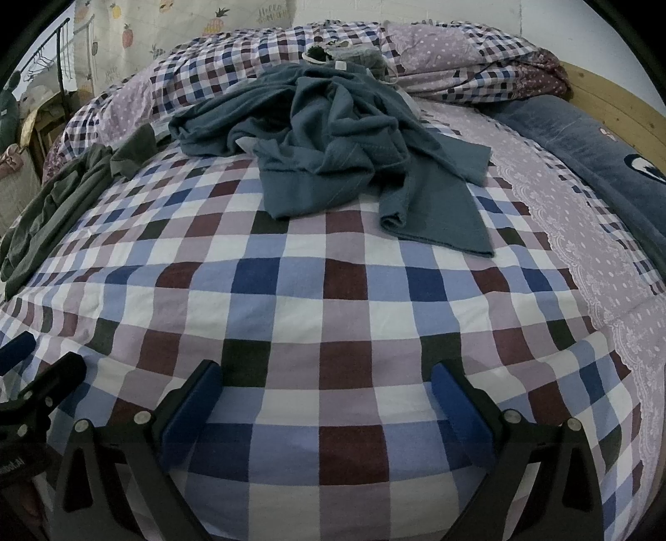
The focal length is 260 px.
Which one is closer to the lens, the point at column 378, row 107 or the point at column 503, row 144, in this image?
The point at column 378, row 107, I think.
Which is nearer to the camera, would you say: the point at column 189, row 99 or the point at column 192, row 294?
The point at column 192, row 294 is in front.
In this picture, how far from the camera is the point at column 476, row 151? I need it in centimeters.
Looks like 26.7 cm.
What is the distance between the camera and the point at column 388, row 197? I need it in centimeters.
Looks like 17.2 cm.
please estimate depth for the point at column 494, row 132
I need it in centimeters.
38.5 cm, roughly.
What is the true 3D distance from the point at column 476, row 151 to the point at column 494, row 132? I need it in centimeters.
Around 24.3 cm.
